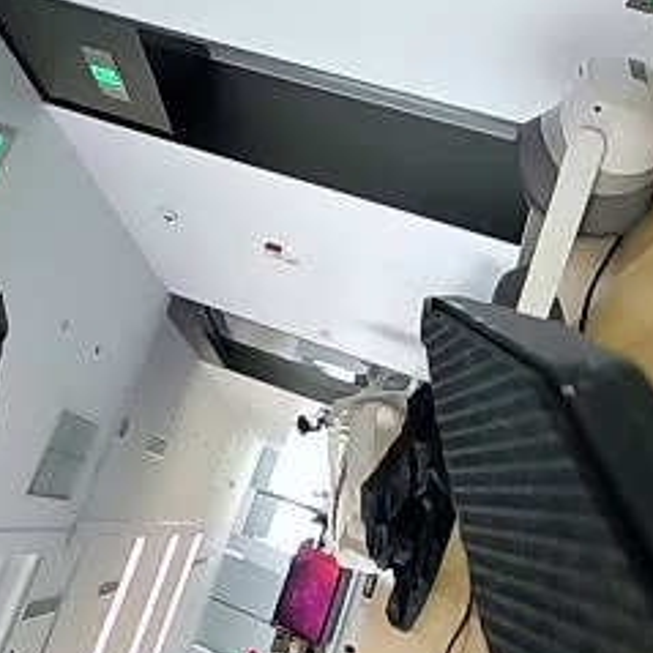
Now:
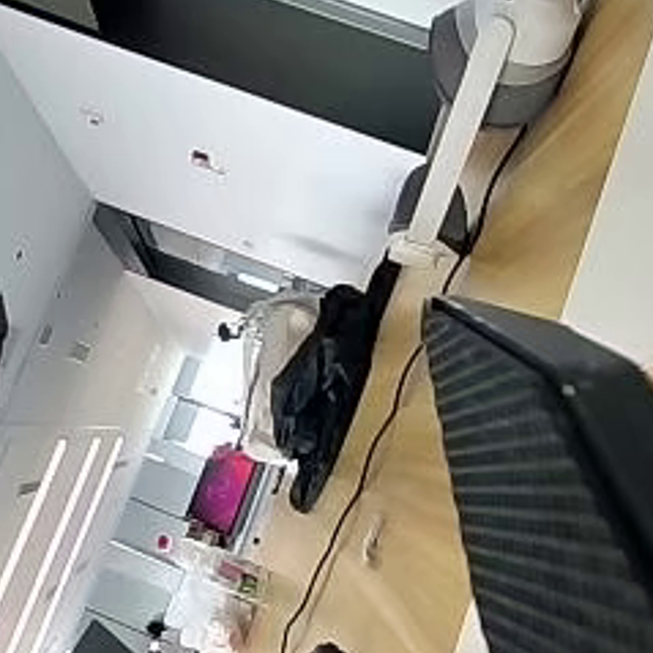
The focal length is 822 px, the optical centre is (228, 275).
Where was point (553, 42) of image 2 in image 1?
[647, 151]
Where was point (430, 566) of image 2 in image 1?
out of view
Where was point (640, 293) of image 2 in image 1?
out of view
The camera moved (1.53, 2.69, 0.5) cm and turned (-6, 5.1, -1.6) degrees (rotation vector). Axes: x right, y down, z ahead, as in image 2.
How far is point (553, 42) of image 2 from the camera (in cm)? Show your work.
In image 1: (647, 151)
Lens distortion: small
With the camera's turn undone = (647, 151) rotated by (6, -5.1, 1.6) degrees = (570, 79)
Disparity in y = 79 − 42 = 37 px
Pixels from centre = 79 − 275 = -196 px
Depth = (focal length × move down − pixels from centre × move ahead) ÷ disparity = (822 × 2.69 − (-196) × 0.5) ÷ 37 = (2211.18 − (-98)) ÷ 37 = 2309.18 ÷ 37 = 62.4 cm
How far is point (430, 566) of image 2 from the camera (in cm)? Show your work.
In image 1: out of view, so can't triangulate
Estimated depth ≈ 52.3 cm
